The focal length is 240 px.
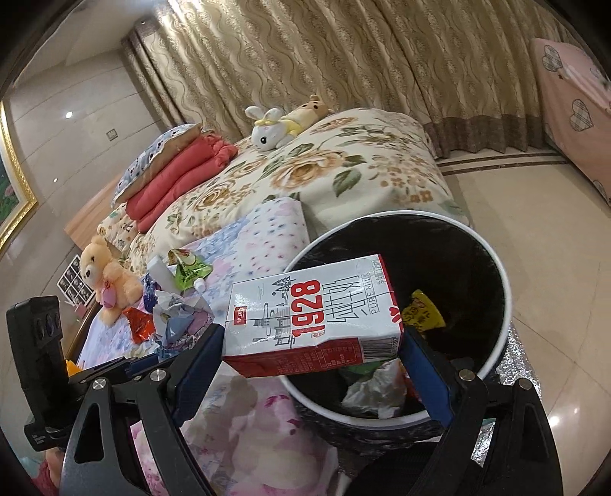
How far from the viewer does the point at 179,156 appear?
0.821m

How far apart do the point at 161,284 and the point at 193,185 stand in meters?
0.673

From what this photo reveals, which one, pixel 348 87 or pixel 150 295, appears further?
pixel 348 87

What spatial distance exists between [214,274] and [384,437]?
338mm

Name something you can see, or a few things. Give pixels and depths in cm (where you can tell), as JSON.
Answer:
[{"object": "bin", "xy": [493, 263], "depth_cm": 14.0}, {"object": "floor", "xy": [535, 237]}]

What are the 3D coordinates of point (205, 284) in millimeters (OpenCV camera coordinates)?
(-169, 36, 351)

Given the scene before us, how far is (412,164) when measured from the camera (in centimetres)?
42.7

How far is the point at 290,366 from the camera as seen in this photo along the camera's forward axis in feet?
0.342

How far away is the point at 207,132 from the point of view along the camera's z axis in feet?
3.075

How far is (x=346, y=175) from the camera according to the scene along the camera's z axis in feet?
1.365

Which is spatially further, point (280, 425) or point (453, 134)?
point (453, 134)

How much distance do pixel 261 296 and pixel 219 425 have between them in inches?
6.16

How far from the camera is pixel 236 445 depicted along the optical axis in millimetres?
148

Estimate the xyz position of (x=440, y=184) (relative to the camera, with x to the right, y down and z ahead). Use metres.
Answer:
(0.270, -0.161, 0.414)

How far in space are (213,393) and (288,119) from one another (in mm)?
874

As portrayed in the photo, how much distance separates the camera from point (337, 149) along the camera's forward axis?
0.482m

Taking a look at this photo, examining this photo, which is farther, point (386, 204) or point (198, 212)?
point (198, 212)

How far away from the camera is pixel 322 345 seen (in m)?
0.094
